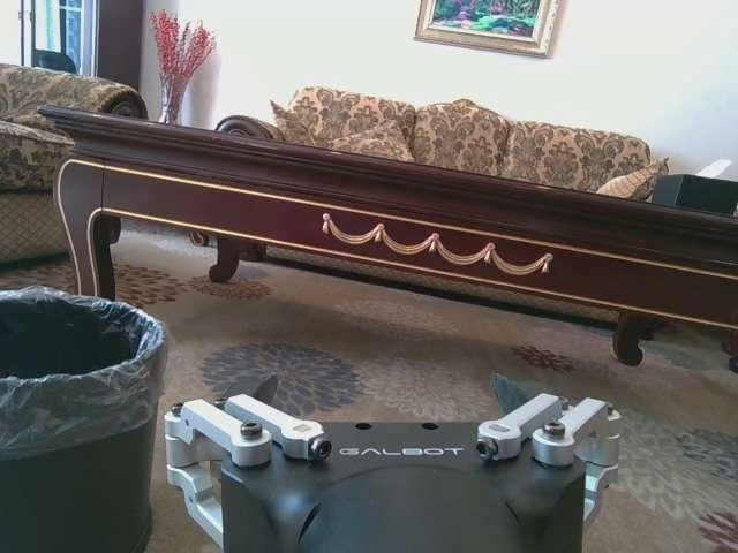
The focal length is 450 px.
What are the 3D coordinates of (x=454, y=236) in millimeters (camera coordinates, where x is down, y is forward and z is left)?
(-83, 882, -178)

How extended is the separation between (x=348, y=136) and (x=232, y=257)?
1.116m

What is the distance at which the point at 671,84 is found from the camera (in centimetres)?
258.0

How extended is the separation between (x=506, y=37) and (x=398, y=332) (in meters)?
2.120

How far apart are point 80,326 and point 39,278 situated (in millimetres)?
1106

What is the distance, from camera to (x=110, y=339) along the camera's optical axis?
552 millimetres

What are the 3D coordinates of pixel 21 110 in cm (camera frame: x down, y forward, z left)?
(-59.3, 157.1, 119.7)

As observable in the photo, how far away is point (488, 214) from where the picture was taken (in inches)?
33.90

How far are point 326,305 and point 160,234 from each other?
1.276 m

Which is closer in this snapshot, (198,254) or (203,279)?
(203,279)

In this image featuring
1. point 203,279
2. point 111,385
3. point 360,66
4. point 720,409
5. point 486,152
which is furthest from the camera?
point 360,66

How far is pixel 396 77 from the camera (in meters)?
2.801

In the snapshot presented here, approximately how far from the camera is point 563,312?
6.606ft

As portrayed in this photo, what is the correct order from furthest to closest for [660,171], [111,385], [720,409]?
[660,171] → [720,409] → [111,385]

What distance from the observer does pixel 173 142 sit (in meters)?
0.910

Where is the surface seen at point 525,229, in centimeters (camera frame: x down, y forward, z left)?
(-9.4, 85.8, -30.8)

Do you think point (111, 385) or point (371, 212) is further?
point (371, 212)

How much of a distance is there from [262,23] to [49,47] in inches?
51.77

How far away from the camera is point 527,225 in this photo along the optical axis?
854 mm

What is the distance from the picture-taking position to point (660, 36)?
8.351 ft

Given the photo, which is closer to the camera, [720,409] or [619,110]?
[720,409]

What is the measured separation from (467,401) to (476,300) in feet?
3.477

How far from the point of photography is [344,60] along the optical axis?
2826 mm
